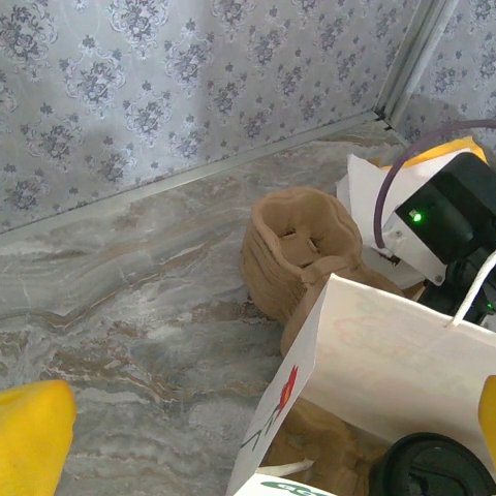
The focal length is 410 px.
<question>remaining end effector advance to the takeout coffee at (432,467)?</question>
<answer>Close to 5.1 in.</answer>
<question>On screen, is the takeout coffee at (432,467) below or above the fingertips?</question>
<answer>In the image, the takeout coffee at (432,467) is below the fingertips.</answer>
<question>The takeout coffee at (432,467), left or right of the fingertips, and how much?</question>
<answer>Should be 4.6 in right.</answer>
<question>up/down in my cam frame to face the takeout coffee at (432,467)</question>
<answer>Go down to aim at the takeout coffee at (432,467).</answer>
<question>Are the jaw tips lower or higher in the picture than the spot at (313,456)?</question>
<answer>The jaw tips are higher in the picture.</answer>
